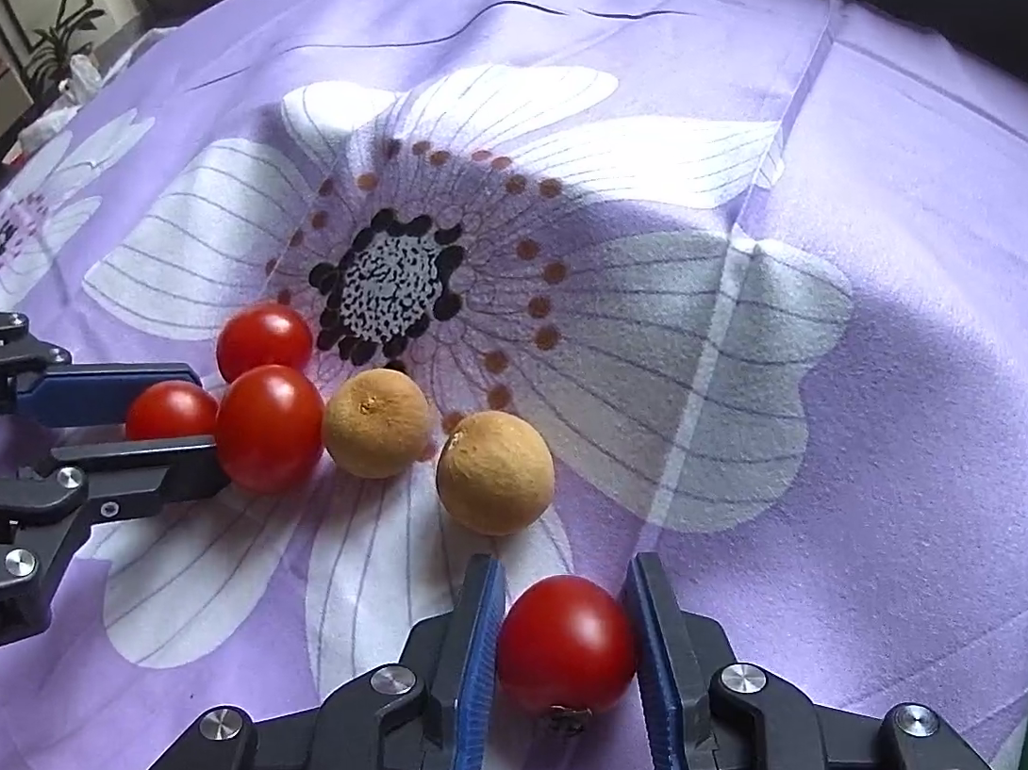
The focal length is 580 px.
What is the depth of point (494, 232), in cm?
14.8
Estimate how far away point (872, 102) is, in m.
0.208
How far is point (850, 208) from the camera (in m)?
0.149
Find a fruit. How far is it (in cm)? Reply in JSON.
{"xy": [498, 461], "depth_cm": 11.8}
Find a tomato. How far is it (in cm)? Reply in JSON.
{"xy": [267, 432], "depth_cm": 12.3}
